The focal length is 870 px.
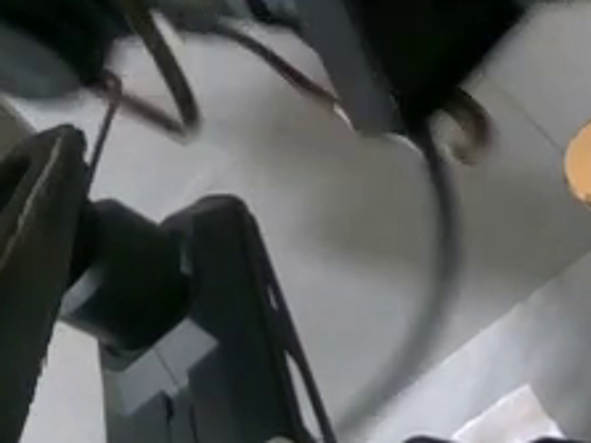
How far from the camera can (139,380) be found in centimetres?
54.7

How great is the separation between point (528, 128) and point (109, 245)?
16.69 inches

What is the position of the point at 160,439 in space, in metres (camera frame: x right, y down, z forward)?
(-0.077, 0.125, 0.521)

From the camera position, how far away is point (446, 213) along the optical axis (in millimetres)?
834

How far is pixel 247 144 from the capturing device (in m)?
0.735

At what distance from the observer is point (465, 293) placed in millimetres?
923

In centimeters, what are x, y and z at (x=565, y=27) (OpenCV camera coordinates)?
(22.8, -16.3, 70.9)

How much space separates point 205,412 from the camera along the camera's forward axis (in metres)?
0.507

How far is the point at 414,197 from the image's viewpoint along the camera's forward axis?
81.0 centimetres

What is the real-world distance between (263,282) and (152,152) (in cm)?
23.2

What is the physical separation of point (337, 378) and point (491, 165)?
31.9 cm

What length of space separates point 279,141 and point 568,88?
259 millimetres

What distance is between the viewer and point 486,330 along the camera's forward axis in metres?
0.976

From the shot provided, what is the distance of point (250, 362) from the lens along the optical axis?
1.651ft

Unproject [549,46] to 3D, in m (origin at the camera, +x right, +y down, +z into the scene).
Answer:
(0.216, -0.149, 0.716)

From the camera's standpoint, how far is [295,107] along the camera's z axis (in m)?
0.718
